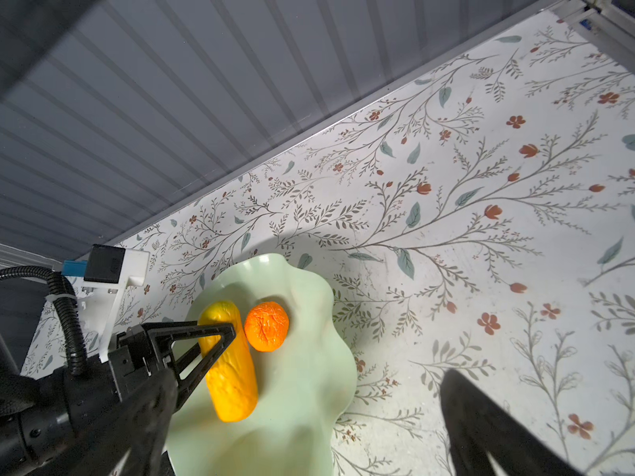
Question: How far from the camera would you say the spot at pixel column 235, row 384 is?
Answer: About 0.278 m from the camera.

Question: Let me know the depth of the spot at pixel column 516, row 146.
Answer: The camera is 0.291 m from the spot at pixel column 516, row 146.

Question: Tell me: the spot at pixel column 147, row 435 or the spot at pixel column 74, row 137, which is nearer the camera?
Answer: The spot at pixel column 147, row 435 is closer to the camera.

